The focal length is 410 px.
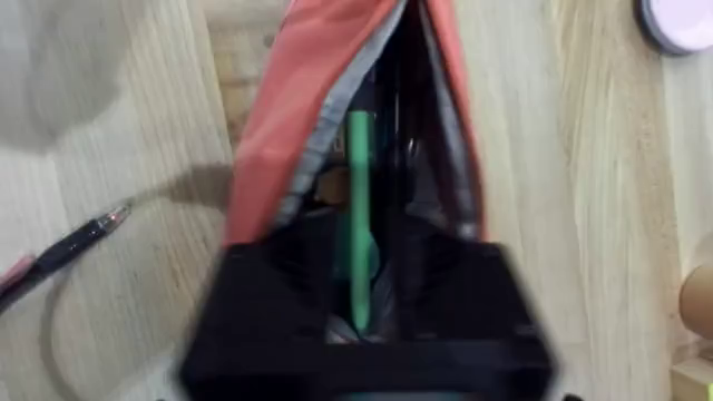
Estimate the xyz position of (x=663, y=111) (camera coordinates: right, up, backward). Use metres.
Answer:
(0.231, 0.063, -0.311)

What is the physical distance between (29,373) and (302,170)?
0.19 meters

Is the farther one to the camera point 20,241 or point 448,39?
point 20,241

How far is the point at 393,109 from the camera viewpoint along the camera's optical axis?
21.9 cm

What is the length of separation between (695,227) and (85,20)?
44.5 centimetres

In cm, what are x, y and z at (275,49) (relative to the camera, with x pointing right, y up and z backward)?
(-4.4, 7.5, -21.0)

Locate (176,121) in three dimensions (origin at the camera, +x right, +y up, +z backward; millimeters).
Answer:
(-106, 42, -234)

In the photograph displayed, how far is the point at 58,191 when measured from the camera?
222 mm

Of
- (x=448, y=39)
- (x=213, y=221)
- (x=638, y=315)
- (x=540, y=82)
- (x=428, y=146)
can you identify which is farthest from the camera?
(x=638, y=315)

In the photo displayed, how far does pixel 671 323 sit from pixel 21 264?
44.5cm

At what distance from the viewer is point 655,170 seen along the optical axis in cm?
31.2

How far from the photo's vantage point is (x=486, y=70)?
276mm

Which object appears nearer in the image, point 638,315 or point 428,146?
point 428,146

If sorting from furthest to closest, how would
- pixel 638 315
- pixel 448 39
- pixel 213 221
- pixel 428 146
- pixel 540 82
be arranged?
pixel 638 315 > pixel 540 82 > pixel 213 221 > pixel 428 146 > pixel 448 39

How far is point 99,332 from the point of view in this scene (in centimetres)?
23.0

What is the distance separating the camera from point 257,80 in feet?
0.80

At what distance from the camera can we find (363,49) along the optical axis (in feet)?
0.57

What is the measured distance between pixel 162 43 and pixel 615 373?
1.273 ft

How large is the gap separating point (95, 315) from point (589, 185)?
33.4 cm

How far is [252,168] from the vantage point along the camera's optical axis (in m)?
0.19

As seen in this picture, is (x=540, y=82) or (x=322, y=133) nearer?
(x=322, y=133)

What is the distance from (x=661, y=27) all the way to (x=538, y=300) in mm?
212

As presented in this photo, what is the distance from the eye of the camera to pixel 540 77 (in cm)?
28.6
